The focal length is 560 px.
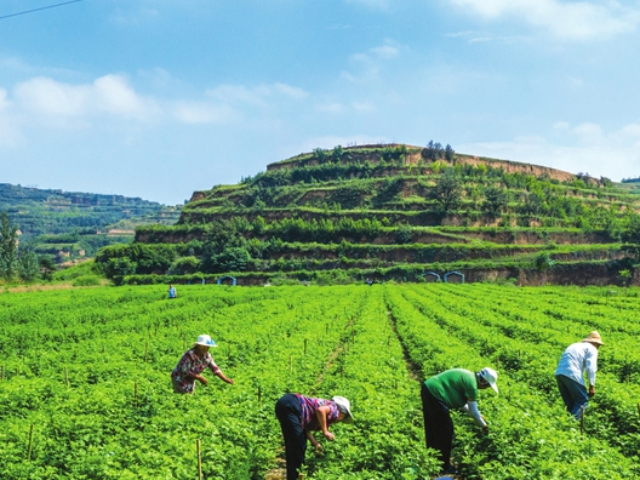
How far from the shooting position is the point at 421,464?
8316 mm

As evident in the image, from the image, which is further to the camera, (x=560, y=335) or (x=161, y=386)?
(x=560, y=335)

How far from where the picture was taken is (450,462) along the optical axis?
9.29m

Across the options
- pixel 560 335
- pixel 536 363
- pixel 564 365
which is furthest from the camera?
pixel 560 335

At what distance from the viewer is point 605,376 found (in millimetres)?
14204

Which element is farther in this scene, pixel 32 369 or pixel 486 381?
pixel 32 369

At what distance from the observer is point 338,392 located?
39.6 feet

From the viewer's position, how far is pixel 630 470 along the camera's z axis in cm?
779

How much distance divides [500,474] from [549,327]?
60.1 feet

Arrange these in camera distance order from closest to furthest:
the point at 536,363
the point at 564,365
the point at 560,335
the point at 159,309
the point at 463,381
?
1. the point at 463,381
2. the point at 564,365
3. the point at 536,363
4. the point at 560,335
5. the point at 159,309

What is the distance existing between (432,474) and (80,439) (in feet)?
18.7

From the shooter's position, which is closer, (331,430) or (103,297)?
(331,430)

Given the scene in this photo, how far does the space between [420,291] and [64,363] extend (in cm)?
4552

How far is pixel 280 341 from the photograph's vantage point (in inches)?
795

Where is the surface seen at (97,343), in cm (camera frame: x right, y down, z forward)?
(-769, 365, 1948)

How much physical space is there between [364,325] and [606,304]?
2190 cm

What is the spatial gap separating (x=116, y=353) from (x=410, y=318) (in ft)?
53.3

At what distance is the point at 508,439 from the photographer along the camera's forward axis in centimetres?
872

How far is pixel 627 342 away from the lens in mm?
20130

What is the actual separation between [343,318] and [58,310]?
16.6m

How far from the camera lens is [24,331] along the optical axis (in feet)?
78.2

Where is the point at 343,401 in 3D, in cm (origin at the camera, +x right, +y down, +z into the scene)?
(38, 258, 879)

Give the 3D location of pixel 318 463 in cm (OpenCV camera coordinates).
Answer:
(-2, 358, 879)
